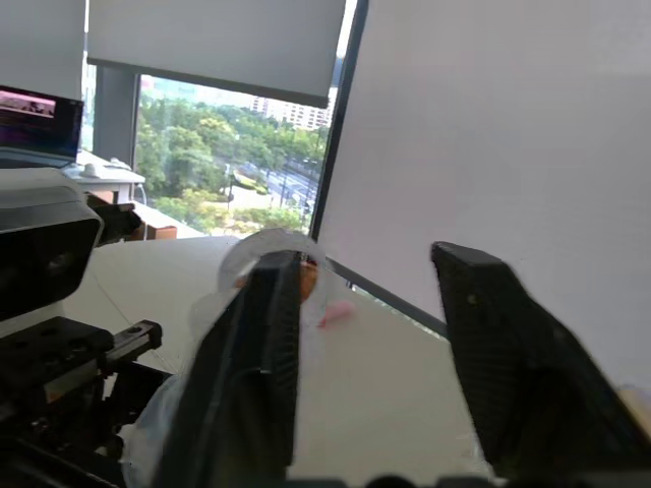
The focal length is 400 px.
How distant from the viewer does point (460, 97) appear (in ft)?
2.250

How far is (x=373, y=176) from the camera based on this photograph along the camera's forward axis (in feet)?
2.716

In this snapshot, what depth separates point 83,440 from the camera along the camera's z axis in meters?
0.151

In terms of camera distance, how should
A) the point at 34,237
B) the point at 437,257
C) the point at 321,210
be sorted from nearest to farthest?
the point at 437,257 < the point at 34,237 < the point at 321,210

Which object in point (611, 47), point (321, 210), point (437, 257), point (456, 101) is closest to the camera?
point (437, 257)

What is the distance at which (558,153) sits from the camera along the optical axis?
1.923 ft

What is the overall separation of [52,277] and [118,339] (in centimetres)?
4.5

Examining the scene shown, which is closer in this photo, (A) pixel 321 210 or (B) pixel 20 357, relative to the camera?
(B) pixel 20 357

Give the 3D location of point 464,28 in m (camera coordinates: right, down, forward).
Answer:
(0.243, -0.361, 0.668)

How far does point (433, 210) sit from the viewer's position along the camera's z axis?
28.82 inches

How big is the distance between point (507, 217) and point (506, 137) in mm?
127

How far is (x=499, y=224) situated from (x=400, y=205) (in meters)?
0.196

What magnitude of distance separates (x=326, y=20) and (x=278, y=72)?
0.608 ft

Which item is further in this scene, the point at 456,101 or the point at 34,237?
the point at 456,101

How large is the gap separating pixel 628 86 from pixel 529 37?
0.160 metres

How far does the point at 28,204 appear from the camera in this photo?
0.125m

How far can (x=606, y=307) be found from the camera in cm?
55.2

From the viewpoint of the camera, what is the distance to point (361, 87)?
0.835 metres

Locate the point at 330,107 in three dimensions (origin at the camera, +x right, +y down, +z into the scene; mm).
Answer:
(23, -327, 962)

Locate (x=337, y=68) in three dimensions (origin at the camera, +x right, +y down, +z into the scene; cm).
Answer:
(4.0, -41.1, 93.8)

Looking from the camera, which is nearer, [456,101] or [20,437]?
[20,437]

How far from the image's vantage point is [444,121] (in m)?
0.710
